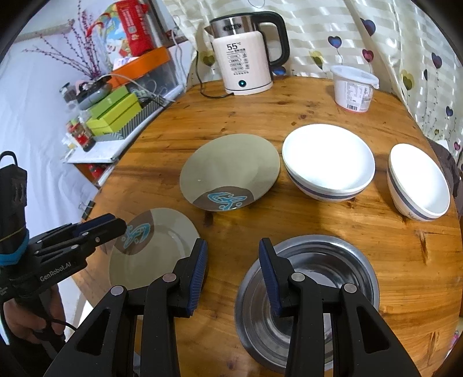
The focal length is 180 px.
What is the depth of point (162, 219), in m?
0.230
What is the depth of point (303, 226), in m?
0.196
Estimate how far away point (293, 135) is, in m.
0.200
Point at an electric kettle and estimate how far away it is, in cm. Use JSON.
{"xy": [238, 43], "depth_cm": 31.3}
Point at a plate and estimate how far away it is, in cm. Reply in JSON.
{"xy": [232, 170], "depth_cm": 26.2}
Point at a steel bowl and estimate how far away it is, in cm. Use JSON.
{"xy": [327, 259], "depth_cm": 14.7}
